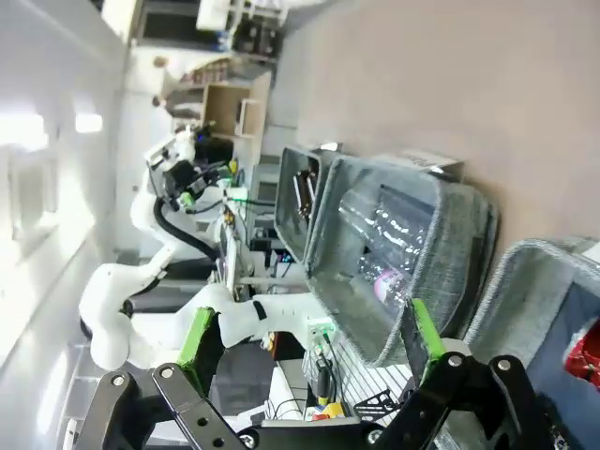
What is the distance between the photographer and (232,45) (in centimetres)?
389.6

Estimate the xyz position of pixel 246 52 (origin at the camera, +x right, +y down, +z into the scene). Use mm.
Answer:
(-706, -2316, 3958)

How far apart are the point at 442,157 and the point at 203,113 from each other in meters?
2.107

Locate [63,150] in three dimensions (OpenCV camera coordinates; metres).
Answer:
(-2.416, -0.824, 2.817)

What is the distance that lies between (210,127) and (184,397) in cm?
234.0

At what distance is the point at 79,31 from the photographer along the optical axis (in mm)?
2605

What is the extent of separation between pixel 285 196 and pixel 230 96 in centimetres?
160.4

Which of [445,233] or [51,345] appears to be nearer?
[445,233]

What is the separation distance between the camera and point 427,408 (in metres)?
0.077

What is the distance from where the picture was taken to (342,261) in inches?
23.52

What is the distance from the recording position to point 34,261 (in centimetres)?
241.2

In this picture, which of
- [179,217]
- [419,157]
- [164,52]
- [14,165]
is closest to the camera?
[419,157]

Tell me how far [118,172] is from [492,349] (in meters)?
4.814

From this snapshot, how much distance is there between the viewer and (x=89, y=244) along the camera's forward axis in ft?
11.677

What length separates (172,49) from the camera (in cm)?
420.4

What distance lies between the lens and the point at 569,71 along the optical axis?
0.748 ft

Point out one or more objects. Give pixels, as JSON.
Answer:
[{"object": "red can", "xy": [589, 355]}]

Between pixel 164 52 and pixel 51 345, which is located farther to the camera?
pixel 164 52
